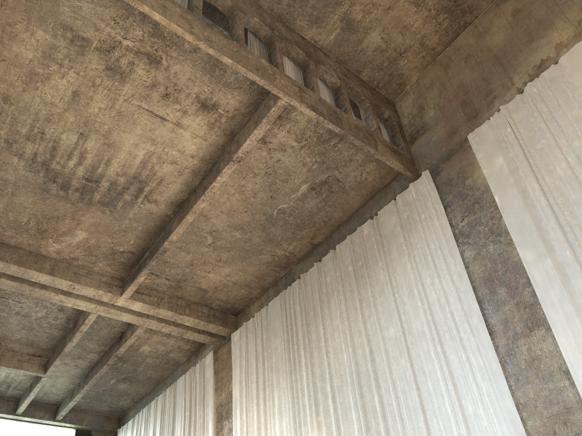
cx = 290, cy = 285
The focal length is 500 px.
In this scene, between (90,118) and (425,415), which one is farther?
(90,118)

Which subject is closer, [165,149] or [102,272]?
[165,149]

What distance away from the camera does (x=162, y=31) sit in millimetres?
8280

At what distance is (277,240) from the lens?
12789 mm

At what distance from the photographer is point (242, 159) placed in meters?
10.6

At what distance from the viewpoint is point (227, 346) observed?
607 inches

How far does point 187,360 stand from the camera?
17.5 metres

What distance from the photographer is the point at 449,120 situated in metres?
10.5

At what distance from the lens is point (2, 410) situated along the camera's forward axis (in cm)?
1851

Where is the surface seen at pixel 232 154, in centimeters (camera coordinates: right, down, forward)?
(-115, -259, 989)

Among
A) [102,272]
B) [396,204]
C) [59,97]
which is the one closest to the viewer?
[59,97]

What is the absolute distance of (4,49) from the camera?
8.30m

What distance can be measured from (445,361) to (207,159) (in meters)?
6.23

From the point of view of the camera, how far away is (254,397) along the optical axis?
12.9 meters

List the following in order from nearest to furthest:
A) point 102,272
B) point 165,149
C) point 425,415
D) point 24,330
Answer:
point 425,415 → point 165,149 → point 102,272 → point 24,330

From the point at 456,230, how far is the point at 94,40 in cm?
716

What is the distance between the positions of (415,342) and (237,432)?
609 centimetres

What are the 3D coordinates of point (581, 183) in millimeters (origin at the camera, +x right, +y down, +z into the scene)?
(4404, -1544, 7567)

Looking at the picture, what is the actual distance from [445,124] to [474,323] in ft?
15.3

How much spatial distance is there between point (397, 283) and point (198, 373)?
8.42 m

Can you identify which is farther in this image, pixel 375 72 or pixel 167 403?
pixel 167 403

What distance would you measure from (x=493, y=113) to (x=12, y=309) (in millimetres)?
13336

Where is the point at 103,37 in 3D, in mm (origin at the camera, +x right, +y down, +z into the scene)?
(-3115, -4112, 8283)
